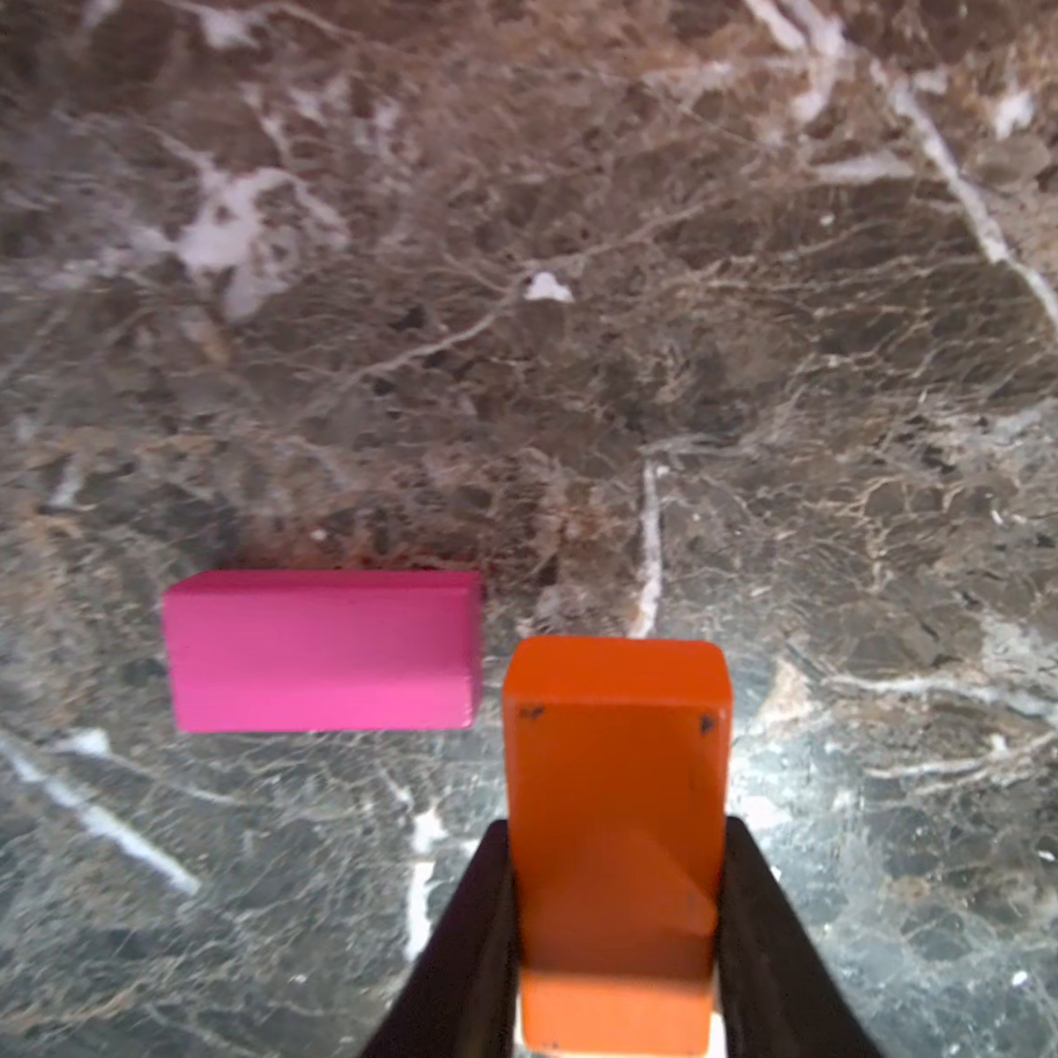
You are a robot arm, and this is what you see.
length of the magenta block at (319, 651)	0.06 m
line length the orange block at (613, 704) to the magenta block at (319, 651)	0.07 m
the magenta block at (319, 651) measured width	0.03 m
